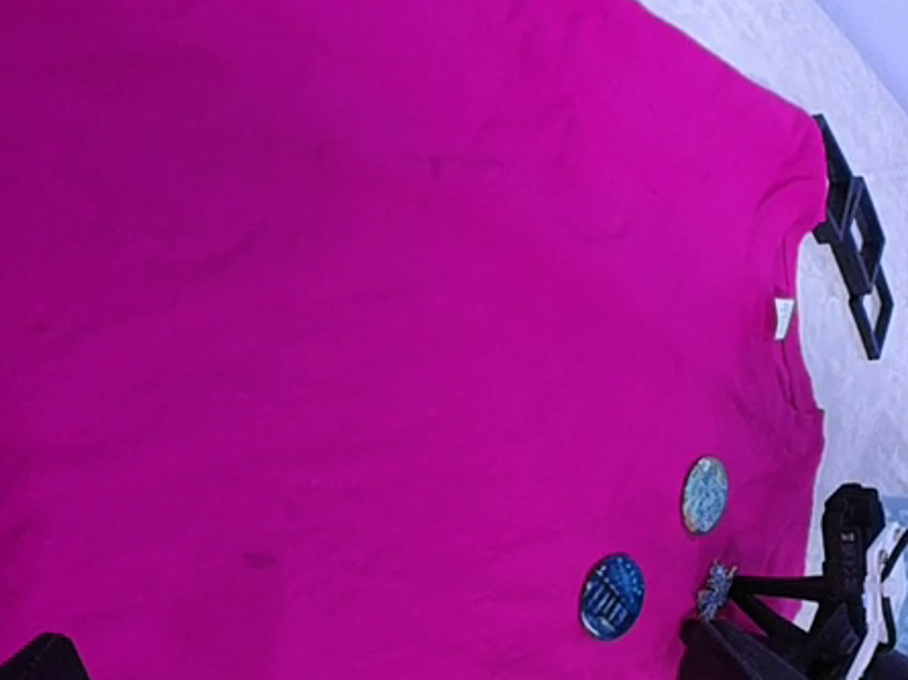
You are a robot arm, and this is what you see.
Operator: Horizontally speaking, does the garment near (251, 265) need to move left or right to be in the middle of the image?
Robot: right
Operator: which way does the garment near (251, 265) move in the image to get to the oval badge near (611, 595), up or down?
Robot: down
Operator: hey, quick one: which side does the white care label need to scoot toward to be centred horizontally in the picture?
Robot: left
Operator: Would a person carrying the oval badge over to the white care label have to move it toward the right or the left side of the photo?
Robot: right
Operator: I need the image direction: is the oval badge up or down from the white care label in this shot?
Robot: down
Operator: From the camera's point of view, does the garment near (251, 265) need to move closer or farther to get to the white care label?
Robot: farther
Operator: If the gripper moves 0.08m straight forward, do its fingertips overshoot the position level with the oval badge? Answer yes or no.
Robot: no
